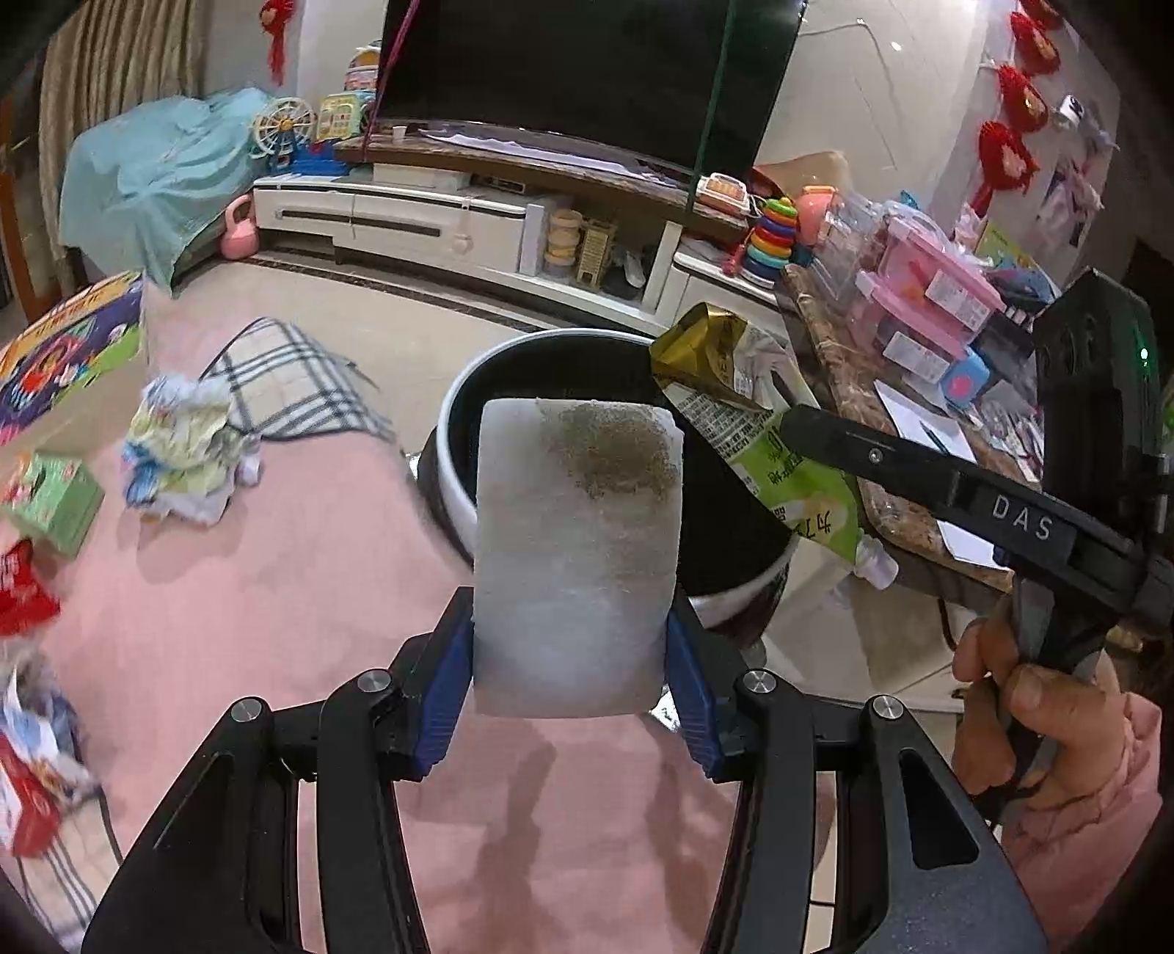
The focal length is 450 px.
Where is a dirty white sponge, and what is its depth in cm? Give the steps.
Location: (577, 481)
Endpoints: (474, 556), (676, 562)
Apparent size = √((676 − 474)² + (562 − 556)²) = 202 px
Actual size ≈ 4.6 cm
Distance from the camera = focal length × actual size ÷ apparent size = 450 × 4.6 ÷ 202 = 10.2 cm
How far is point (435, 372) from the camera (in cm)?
104.2
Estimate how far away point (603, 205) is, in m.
1.100
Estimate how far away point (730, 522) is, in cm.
28.3
